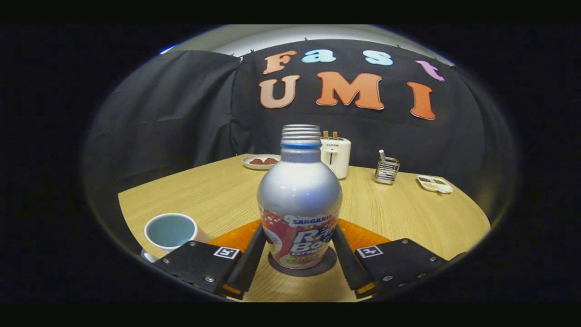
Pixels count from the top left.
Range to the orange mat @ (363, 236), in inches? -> 3.9
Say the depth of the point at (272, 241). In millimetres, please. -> 115
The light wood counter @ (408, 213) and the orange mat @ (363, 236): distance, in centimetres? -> 30.9
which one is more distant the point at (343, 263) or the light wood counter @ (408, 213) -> light wood counter @ (408, 213)
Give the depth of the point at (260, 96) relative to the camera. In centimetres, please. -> 93.4
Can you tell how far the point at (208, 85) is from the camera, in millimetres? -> 813
